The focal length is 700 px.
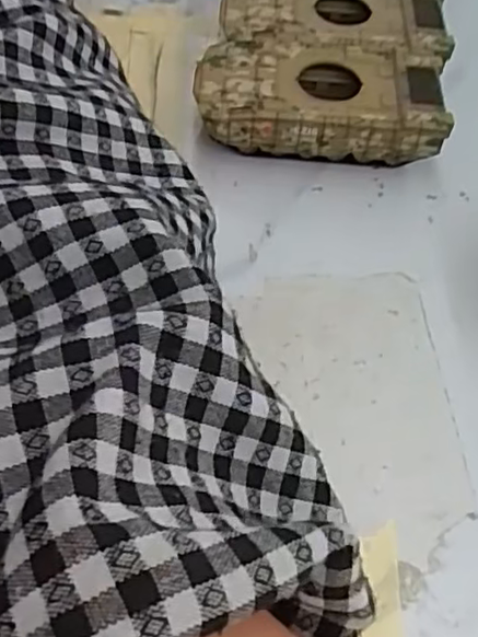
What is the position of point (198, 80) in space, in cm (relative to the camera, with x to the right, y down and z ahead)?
(-1.6, -9.4, 27.7)

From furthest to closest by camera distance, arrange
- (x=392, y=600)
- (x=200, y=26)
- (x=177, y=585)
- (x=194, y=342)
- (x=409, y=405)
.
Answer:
(x=200, y=26) → (x=409, y=405) → (x=392, y=600) → (x=194, y=342) → (x=177, y=585)

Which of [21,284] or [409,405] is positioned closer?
[21,284]

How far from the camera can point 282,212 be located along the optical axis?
0.267 meters

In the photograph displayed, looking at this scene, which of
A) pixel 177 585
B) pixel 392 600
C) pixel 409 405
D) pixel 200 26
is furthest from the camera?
pixel 200 26

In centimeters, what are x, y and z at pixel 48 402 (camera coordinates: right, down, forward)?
(-3.3, 1.5, 12.3)

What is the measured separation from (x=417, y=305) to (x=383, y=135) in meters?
0.067

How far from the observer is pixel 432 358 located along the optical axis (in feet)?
0.772

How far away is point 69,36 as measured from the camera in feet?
0.727

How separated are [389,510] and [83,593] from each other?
0.413ft

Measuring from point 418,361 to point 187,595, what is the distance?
0.499 feet

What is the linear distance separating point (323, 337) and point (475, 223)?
3.21 inches

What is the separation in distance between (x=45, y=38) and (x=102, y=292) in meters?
0.102

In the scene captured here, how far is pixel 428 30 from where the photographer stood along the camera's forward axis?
0.297 m

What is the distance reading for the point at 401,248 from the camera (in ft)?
0.858

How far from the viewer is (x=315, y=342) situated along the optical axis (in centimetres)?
23.4

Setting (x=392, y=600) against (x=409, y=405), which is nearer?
(x=392, y=600)

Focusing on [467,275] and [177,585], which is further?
[467,275]

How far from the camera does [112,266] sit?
15.0 cm

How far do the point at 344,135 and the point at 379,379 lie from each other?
0.318 feet

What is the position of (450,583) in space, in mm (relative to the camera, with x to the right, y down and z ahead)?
(58, 73, 194)

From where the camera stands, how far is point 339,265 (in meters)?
0.253

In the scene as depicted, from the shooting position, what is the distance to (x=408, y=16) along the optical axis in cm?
30.0
